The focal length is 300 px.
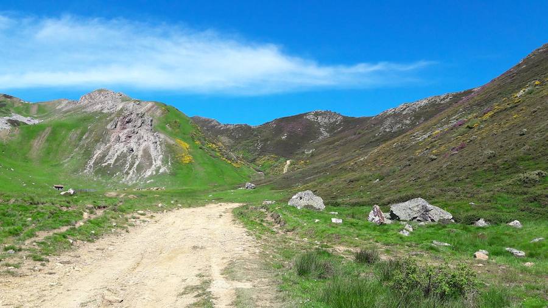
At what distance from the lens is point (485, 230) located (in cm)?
2255

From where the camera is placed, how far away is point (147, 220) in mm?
30422

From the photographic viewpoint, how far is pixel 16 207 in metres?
22.0

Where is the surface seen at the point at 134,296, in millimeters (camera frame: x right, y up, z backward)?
(-5365, -5458, -11398)

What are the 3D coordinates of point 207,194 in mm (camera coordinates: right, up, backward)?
(-16913, -10271, -75312)

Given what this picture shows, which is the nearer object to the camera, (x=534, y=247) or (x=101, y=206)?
(x=534, y=247)

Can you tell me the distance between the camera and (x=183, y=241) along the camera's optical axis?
72.6 ft

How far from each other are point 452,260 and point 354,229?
9.11 meters

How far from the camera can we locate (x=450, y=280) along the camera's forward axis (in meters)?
10.7

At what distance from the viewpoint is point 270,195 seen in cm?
6906

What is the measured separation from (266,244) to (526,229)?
18.5 m

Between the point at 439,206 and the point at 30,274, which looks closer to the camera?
the point at 30,274

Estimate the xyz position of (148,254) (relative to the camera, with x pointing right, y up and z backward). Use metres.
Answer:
(-7.62, -6.14, -18.08)

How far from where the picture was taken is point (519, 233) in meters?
20.5

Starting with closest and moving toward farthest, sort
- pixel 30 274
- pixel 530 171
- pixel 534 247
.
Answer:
1. pixel 30 274
2. pixel 534 247
3. pixel 530 171

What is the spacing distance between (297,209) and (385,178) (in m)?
26.4

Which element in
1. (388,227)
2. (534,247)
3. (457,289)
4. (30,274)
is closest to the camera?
(457,289)

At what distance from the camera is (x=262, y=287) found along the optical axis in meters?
12.3

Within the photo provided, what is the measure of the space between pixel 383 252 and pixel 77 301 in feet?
54.0

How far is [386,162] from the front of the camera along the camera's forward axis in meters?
67.0

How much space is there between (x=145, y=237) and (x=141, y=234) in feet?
5.14

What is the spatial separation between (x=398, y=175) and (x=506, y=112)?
23632 millimetres

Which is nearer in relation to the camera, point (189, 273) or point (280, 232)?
point (189, 273)
